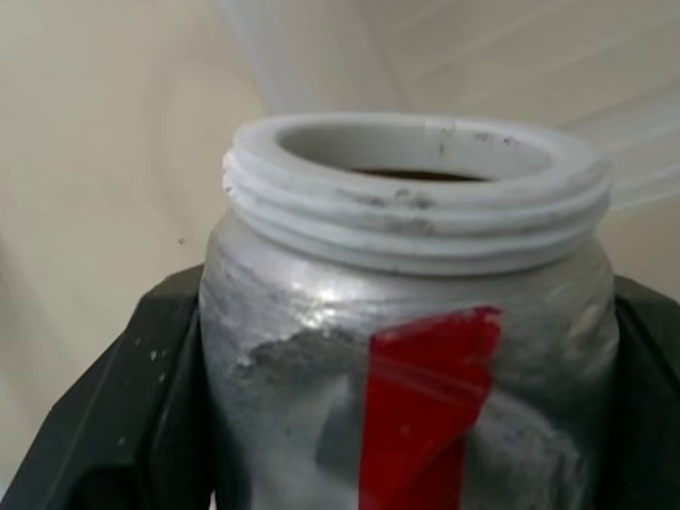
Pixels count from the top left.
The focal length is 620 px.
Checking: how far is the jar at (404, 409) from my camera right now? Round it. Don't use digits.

six centimetres

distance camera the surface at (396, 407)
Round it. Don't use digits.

six centimetres

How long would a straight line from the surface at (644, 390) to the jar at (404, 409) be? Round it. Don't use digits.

three centimetres

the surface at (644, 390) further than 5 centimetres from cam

yep

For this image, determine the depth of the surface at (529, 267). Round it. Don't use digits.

six centimetres

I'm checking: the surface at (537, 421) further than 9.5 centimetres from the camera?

nope

